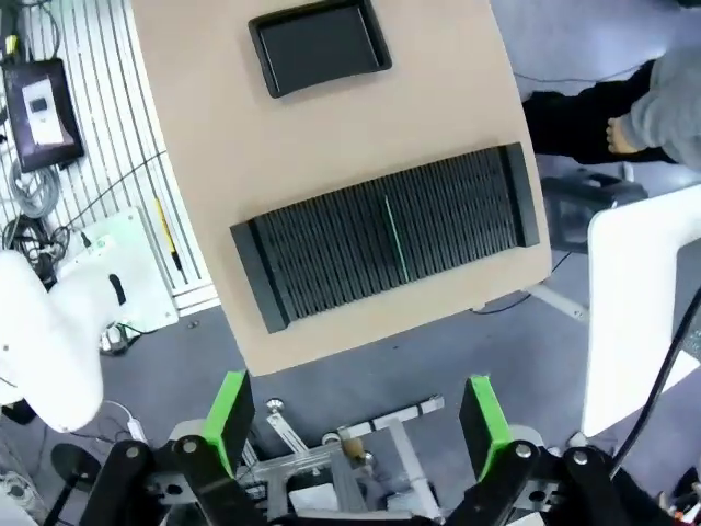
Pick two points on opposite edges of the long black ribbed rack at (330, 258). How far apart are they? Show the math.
True size ≈ 17.5 cm
Edge pixels: (373, 180), (407, 282)
Size in pixels = √((407 - 373)² + (282 - 180)²) = 108 px
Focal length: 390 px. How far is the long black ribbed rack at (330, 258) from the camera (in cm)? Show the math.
Depth = focal length × true size / size in pixels = 390 × 17.5 / 108 = 63.2 cm
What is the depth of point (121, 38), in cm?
59.3
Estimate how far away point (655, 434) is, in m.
2.139
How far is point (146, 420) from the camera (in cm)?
161.2
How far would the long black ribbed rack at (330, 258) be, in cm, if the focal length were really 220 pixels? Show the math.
Depth = focal length × true size / size in pixels = 220 × 17.5 / 108 = 35.6 cm
